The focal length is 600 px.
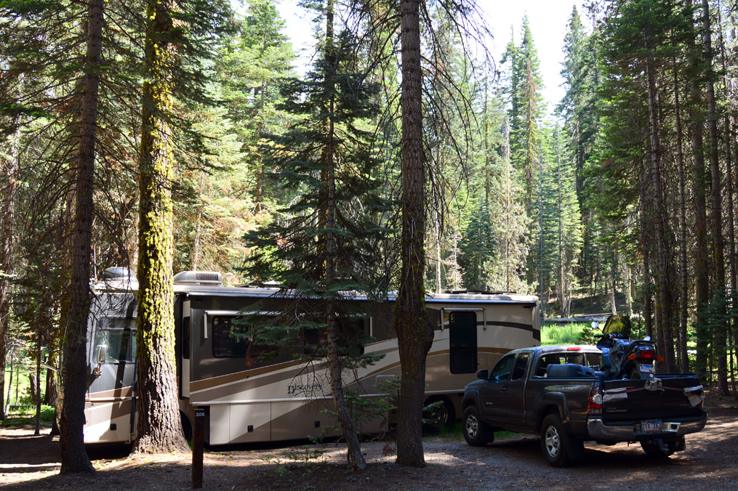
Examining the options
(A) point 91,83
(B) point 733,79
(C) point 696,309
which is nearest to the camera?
(A) point 91,83

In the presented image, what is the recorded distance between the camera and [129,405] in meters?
10.7

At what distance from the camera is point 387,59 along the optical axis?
8.47 meters

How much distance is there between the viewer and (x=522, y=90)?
56298mm

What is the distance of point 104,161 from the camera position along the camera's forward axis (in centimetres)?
961

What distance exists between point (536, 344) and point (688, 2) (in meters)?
11.1

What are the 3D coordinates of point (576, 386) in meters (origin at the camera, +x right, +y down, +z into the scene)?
(3.03, 2.07, 8.70)

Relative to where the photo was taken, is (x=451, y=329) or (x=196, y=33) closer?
(x=196, y=33)

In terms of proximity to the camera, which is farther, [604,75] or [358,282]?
[604,75]

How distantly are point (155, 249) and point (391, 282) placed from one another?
453 cm

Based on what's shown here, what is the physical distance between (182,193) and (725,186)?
17532mm

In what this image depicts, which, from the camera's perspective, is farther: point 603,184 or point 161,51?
point 603,184

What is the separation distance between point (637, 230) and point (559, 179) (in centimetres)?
3717

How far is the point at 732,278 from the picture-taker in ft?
50.4

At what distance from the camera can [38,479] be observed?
879 cm

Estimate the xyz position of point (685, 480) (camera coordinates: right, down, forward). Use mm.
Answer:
(4151, 3087, 7772)

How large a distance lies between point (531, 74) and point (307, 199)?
5295 cm

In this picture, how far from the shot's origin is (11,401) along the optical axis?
2673 centimetres

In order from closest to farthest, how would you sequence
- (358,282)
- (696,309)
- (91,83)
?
(358,282), (91,83), (696,309)

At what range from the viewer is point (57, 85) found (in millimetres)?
8826

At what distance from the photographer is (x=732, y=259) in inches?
589

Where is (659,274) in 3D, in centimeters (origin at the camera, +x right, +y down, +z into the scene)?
(754, 76, 1542)

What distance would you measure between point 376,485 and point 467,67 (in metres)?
5.68
